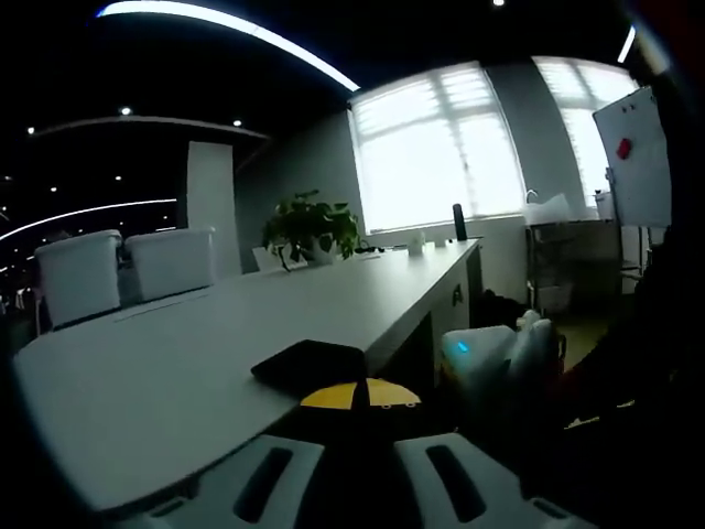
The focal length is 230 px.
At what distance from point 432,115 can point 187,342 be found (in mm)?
2633

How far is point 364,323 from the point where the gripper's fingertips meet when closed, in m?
0.069

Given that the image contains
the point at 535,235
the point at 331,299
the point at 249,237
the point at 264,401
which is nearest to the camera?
the point at 264,401

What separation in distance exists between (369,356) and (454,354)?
0.053m

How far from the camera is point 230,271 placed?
2.765m

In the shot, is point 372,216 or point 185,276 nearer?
point 185,276

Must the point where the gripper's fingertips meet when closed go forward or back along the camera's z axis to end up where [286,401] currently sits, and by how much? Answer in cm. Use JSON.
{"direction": "back", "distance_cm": 3.0}

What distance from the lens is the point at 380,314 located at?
208mm

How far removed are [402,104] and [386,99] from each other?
23.3 cm

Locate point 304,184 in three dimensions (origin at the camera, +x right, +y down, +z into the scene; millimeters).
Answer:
(-751, -1138, 2951)

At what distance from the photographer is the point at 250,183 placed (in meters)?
3.541

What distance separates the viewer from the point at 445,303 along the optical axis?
0.343 m

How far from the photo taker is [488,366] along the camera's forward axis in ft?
0.369

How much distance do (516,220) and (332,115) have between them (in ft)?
8.351

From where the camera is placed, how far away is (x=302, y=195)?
972 millimetres

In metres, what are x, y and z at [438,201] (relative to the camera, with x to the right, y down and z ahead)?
(0.779, -0.661, 2.123)

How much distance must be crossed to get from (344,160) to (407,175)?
84.6 centimetres

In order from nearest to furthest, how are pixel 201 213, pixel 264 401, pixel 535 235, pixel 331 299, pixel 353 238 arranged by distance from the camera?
pixel 264 401
pixel 331 299
pixel 353 238
pixel 535 235
pixel 201 213

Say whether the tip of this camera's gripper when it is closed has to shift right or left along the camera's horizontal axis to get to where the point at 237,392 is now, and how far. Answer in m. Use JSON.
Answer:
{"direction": "left", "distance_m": 0.066}

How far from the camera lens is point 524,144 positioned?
1551 millimetres

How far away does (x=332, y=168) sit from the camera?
2707mm

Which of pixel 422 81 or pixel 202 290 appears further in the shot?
pixel 422 81

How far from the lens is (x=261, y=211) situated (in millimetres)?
3461

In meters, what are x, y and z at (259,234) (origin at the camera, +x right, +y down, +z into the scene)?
(-1.661, -0.564, 3.559)

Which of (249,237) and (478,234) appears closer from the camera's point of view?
(478,234)

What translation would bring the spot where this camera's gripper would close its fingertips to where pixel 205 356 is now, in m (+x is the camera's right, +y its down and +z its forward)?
(-0.127, 0.023, 0.028)

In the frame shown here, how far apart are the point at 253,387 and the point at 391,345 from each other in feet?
0.346
